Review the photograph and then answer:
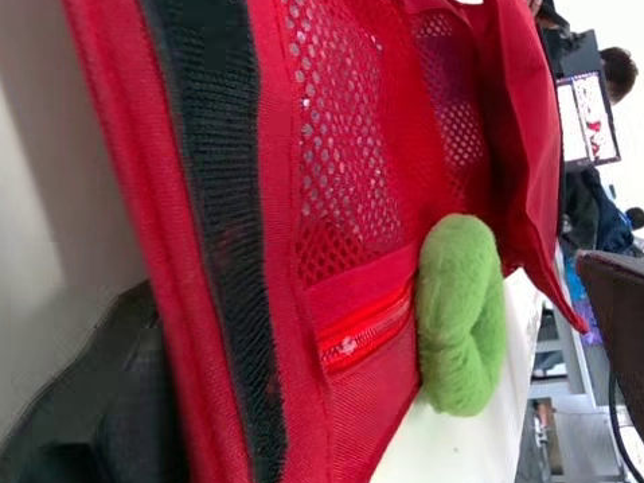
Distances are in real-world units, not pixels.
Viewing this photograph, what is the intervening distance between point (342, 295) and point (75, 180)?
73 mm

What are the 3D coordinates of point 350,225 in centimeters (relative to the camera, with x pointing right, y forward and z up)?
(0.8, 14.2, 0.4)

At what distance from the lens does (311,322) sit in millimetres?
113

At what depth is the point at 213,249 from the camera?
3.02 inches

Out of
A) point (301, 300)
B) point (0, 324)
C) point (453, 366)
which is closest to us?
point (0, 324)

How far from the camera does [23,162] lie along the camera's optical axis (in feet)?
0.250

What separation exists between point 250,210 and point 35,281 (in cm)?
3.2

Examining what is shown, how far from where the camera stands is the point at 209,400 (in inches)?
2.87

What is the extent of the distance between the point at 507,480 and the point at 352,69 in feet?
0.804

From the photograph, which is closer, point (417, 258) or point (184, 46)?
point (184, 46)

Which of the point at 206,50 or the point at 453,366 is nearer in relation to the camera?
the point at 206,50

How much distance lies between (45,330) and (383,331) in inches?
3.88

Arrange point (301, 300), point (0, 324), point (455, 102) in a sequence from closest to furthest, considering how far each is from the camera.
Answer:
point (0, 324)
point (301, 300)
point (455, 102)

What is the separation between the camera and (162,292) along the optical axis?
0.237ft

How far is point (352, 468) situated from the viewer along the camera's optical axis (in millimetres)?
126

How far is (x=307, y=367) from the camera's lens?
108 mm

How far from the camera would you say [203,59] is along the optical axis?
81 mm

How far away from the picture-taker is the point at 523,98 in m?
0.227

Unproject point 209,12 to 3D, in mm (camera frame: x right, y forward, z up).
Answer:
(-18, 83, 36)

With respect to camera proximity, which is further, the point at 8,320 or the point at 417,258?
the point at 417,258

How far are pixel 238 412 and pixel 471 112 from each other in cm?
20.2

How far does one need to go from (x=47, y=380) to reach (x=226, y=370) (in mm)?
24

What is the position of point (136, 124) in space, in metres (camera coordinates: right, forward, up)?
(-0.025, 0.073, 0.016)
